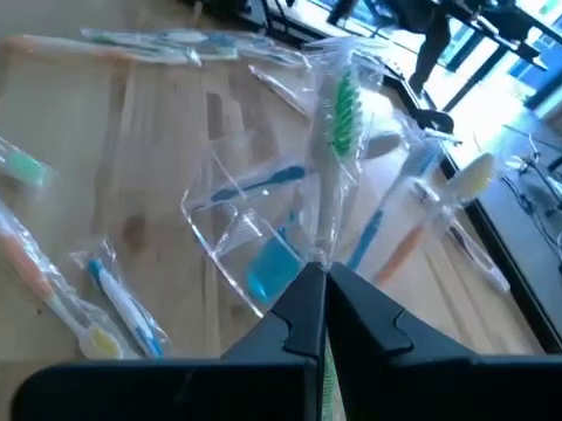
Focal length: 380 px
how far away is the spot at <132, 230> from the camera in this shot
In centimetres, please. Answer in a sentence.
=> The z-distance from the camera to the spot at <132, 230> is 30.0 cm.
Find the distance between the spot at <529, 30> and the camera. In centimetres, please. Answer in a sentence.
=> The z-distance from the camera to the spot at <529, 30> is 256.1 cm.
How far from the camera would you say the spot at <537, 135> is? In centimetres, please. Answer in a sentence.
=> From the lens, the spot at <537, 135> is about 406.9 cm away.
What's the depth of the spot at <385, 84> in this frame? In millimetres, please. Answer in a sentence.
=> The estimated depth of the spot at <385, 84> from the camera is 759 mm.
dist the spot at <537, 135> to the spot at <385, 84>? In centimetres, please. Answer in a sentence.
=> As the crow flies, the spot at <537, 135> to the spot at <385, 84> is 427.2 cm.
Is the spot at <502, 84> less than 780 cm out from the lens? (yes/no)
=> yes
